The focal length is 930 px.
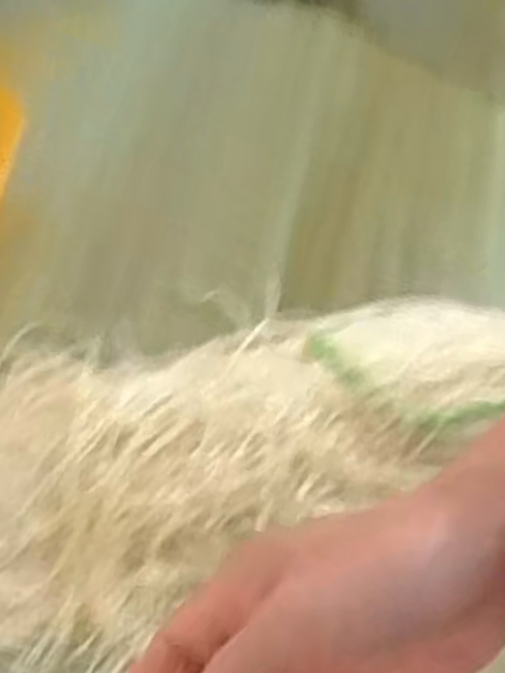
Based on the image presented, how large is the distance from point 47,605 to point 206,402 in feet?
0.431

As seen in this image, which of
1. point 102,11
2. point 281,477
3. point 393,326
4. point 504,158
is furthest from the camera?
point 102,11

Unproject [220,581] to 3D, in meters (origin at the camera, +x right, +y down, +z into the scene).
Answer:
(-0.011, 0.084, 0.333)

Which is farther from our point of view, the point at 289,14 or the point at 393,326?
the point at 289,14

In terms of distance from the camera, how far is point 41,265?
780mm

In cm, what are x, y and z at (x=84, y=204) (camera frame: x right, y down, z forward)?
(-13.8, -10.9, 77.5)

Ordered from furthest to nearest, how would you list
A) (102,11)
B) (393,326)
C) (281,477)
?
(102,11), (393,326), (281,477)

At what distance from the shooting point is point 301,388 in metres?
0.541

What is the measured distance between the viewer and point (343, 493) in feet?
1.731

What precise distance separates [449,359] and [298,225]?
0.837 feet

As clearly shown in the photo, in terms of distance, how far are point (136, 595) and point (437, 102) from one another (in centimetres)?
43.0

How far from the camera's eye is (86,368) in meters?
0.579

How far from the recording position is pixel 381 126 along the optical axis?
73.1cm

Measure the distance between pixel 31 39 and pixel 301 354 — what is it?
42.2cm

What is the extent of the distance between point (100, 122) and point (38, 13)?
0.129m

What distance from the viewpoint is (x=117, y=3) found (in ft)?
2.668

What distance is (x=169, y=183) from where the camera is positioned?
772 mm

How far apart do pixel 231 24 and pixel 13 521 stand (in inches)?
18.09

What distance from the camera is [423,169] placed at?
2.420 ft

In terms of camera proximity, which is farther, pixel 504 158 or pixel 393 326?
pixel 504 158

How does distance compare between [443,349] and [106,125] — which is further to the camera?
[106,125]

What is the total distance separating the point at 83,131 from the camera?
779 millimetres

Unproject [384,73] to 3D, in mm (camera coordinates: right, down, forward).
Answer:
(104, -208, 720)
